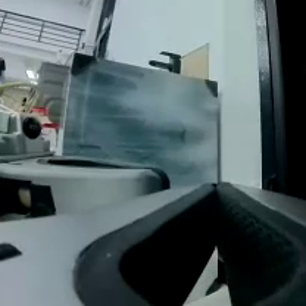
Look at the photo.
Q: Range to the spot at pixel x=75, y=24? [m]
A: about 6.325 metres
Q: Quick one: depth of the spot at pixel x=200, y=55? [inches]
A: about 36.7 inches
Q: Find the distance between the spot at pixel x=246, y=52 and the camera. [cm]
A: about 84.4 centimetres
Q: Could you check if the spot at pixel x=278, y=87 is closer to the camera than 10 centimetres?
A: nope
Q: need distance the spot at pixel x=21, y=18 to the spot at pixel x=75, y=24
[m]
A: about 1.708 metres
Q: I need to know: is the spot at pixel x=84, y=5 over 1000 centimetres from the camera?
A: nope
